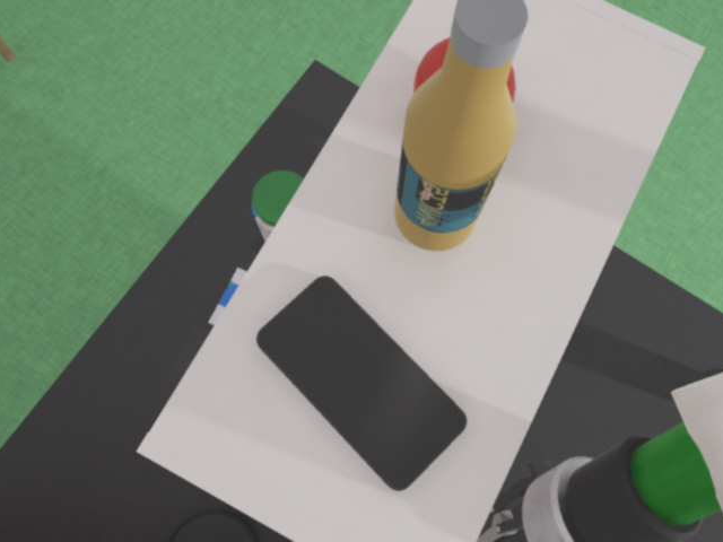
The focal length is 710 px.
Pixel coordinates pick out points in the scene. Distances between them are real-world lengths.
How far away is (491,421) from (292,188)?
463 millimetres

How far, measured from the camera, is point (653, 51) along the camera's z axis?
547mm

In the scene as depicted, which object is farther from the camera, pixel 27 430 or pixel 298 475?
pixel 27 430

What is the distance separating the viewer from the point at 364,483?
1.510 feet

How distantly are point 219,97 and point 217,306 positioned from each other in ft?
3.954

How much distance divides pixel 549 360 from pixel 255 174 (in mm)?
637

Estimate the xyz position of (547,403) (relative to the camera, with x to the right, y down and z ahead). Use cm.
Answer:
(24.5, 17.5, 93.0)

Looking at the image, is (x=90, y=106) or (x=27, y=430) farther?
(x=90, y=106)

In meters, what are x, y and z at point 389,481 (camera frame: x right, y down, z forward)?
(0.018, 0.134, 0.453)

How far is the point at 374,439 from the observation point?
0.460m

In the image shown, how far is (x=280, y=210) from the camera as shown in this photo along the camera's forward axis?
0.845 metres

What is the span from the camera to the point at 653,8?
207.9 cm

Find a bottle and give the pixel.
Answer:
(460, 127)

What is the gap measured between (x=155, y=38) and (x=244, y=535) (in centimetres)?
159.9

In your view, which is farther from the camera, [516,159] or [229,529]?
[229,529]

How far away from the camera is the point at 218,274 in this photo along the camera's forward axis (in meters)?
0.978

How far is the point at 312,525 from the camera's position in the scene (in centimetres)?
45.3

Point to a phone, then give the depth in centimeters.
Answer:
(362, 382), 47.0 centimeters

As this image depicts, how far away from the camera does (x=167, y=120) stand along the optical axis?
6.494 feet
